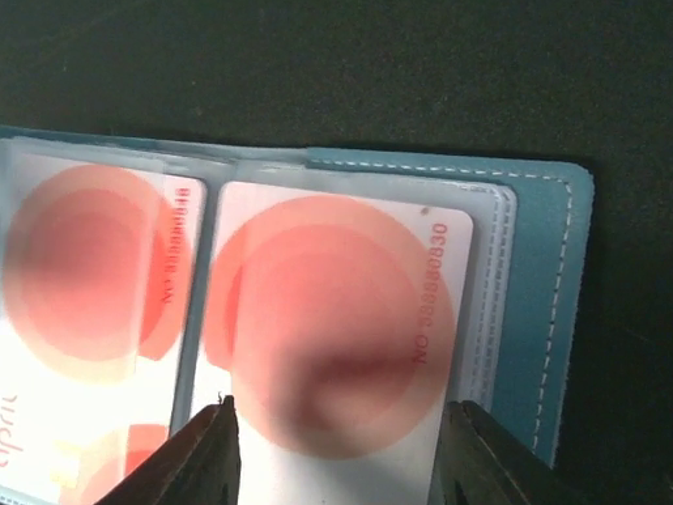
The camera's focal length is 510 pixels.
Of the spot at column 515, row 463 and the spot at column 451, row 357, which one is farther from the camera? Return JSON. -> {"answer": "spot at column 451, row 357"}
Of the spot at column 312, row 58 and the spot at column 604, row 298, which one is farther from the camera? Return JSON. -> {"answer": "spot at column 312, row 58"}
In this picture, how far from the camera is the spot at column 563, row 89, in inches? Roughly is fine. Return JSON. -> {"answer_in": 4}
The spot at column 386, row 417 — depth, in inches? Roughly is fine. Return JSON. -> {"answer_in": 4}
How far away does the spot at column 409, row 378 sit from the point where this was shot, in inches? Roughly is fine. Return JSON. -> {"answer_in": 4}
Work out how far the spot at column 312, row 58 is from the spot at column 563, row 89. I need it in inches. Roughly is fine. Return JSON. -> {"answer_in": 2}
